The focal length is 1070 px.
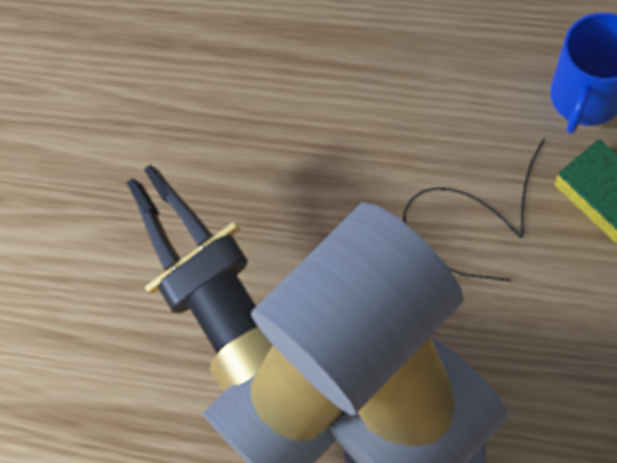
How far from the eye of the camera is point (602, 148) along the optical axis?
1150 mm

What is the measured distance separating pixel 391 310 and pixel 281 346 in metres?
0.10

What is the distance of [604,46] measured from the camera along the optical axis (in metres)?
1.19

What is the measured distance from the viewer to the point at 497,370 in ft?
3.62

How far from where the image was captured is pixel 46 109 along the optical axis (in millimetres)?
1249

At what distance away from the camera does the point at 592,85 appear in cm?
111.7

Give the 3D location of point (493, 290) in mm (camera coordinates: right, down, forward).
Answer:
(193, 61, 1134)

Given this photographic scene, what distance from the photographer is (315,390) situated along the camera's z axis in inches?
32.56

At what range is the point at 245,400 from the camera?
0.94 meters

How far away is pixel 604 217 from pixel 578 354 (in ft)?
0.47

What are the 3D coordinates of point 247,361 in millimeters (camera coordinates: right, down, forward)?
(-55, 117, 959)

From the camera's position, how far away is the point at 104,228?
1189mm
